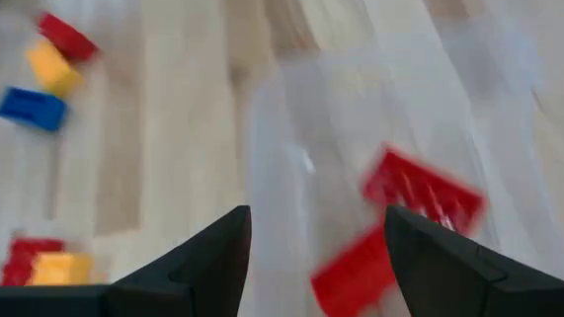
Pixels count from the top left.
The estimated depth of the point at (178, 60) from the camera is 316 mm.
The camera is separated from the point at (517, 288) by 55 mm.
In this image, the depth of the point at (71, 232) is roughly 275 mm.
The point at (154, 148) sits 285 mm from the camera.
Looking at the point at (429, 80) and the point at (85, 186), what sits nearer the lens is the point at (429, 80).
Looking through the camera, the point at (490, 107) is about 221 mm away.
